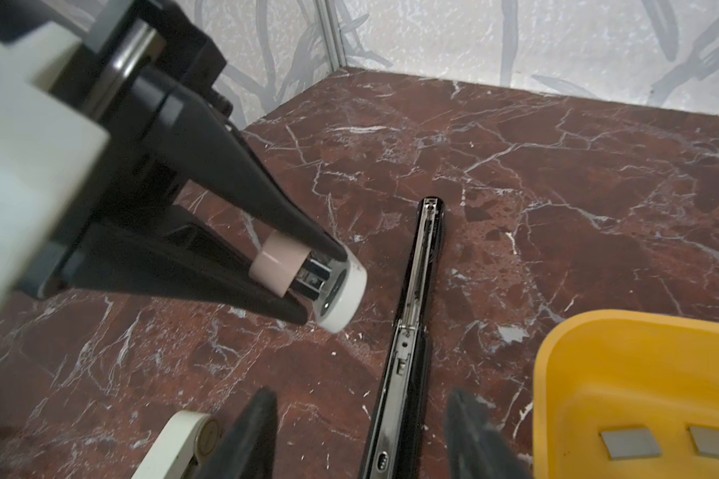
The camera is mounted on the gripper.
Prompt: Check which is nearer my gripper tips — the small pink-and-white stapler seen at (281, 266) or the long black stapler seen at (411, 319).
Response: The small pink-and-white stapler

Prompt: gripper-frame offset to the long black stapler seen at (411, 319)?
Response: 44 mm right / 114 mm down / 145 mm forward

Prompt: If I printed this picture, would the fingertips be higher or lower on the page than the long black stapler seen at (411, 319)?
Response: Lower

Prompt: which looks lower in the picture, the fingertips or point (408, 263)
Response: The fingertips

